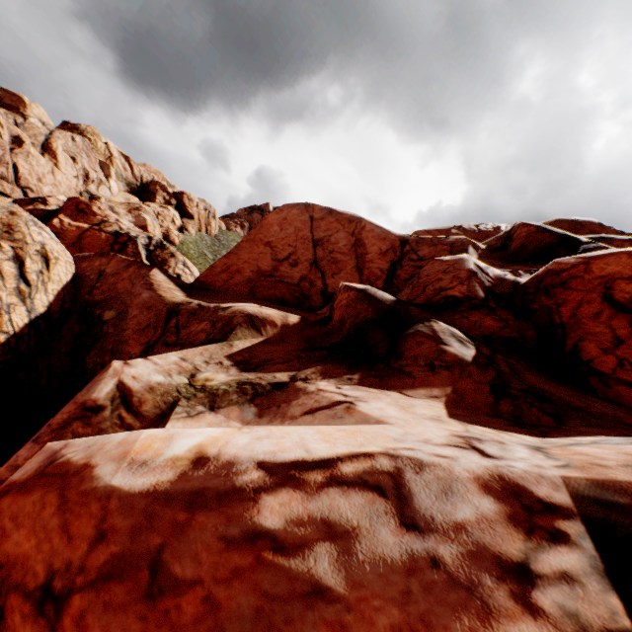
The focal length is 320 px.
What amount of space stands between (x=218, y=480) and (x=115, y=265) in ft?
70.0

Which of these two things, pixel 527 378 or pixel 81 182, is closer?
pixel 527 378

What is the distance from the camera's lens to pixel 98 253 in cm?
2102

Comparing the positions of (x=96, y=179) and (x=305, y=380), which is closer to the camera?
(x=305, y=380)

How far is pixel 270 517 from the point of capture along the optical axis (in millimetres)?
2887

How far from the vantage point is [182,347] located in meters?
13.1

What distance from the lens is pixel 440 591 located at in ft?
8.46

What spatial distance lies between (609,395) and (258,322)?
40.8 feet

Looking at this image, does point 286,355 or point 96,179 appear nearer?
point 286,355

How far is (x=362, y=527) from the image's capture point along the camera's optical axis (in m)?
2.93

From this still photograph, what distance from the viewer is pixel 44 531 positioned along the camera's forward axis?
3.10m

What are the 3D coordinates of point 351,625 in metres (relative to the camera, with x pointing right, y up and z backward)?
(0.27, -2.36, -2.41)

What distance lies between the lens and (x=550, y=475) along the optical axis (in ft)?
12.5

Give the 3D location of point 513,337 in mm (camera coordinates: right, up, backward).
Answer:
(8126, -871, -12969)

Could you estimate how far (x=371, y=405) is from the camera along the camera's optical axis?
23.8ft

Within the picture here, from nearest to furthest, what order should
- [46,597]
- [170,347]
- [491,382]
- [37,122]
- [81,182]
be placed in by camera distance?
1. [46,597]
2. [491,382]
3. [170,347]
4. [37,122]
5. [81,182]

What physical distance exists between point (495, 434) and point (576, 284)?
8764mm

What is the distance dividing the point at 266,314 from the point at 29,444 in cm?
883

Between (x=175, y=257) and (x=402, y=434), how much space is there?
1001 inches

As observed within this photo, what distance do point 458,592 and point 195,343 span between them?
1210 centimetres

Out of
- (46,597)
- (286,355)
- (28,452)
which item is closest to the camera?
(46,597)

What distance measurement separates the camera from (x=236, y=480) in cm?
316

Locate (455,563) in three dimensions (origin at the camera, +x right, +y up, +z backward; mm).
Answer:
(1230, -2177, -2781)
